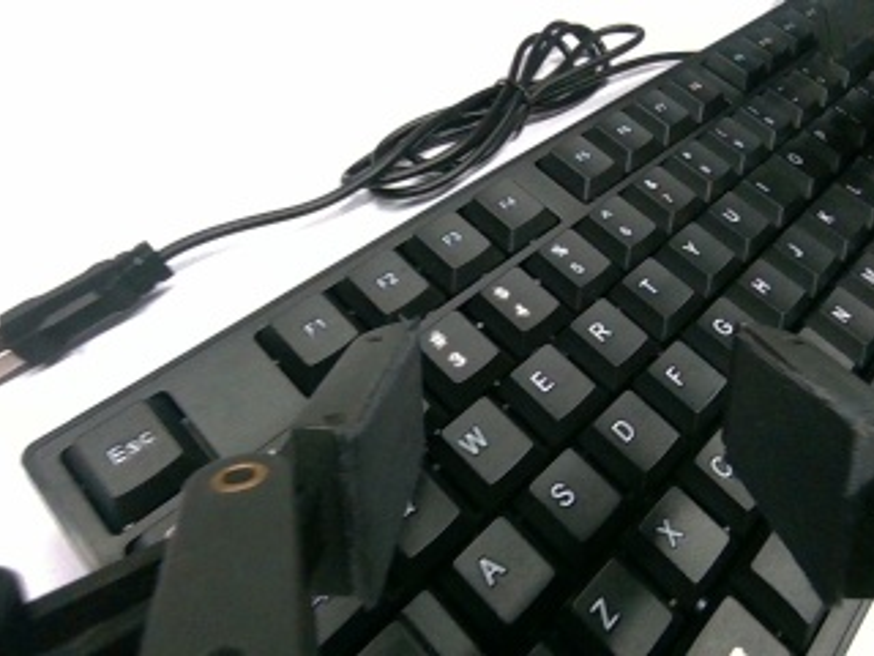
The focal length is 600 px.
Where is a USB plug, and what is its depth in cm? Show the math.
Pixel: (64, 315)
Edges: (44, 295), (70, 346)
Size in the image = sqrt((70 - 44)**2 + (346 - 295)**2) = 57 px
Real size ~ 1.2 cm
Depth = focal length * real size / size in the image = 600 * 1.2 / 57 = 12.6 cm
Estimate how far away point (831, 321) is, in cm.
14.7
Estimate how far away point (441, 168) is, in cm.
17.3
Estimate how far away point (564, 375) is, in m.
0.125
